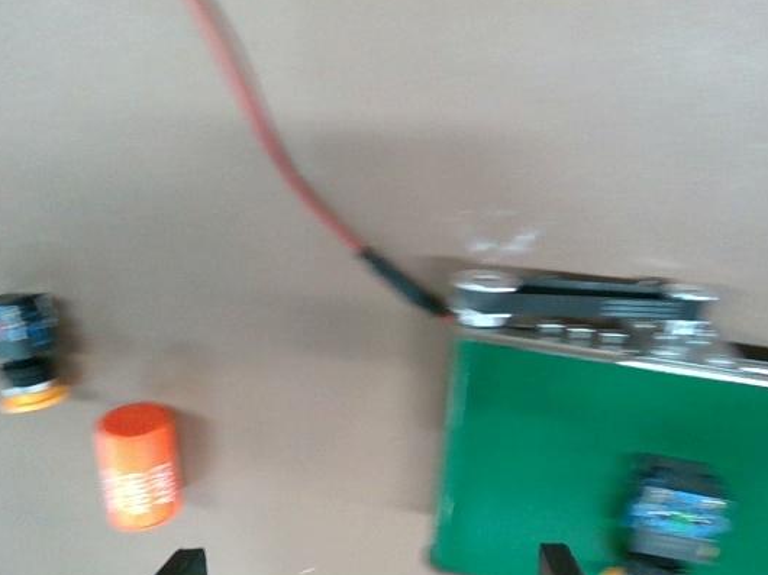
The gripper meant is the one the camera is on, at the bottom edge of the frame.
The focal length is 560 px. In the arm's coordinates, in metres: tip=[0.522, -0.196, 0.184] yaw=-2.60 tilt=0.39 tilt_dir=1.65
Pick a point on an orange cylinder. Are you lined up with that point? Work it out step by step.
Orange cylinder: at (135, 435)
Going straight down, the gripper lands at: (450, 317)
Gap right in the image ≈ -0.207 m
Gap up in the image ≈ -0.083 m
Image right, in the arm's axes = (cos(yaw), sin(yaw)) = (cos(-2.60), sin(-2.60)) = (-0.857, -0.516)
Image up, in the arm's axes = (-sin(yaw), cos(yaw)) = (0.516, -0.857)
Move = gap right * image right + gap up * image up = -0.207 * (-0.857, -0.516) + (-0.083) * (0.516, -0.857) = (0.135, 0.178) m
Goal = tip + move = (0.522, -0.196) + (0.135, 0.178) = (0.657, -0.018) m
Length of the move = sqrt(0.135^2 + 0.178^2) = 0.223 m
Lined up (within 0.02 m)? 0.223 >= 0.02, so no
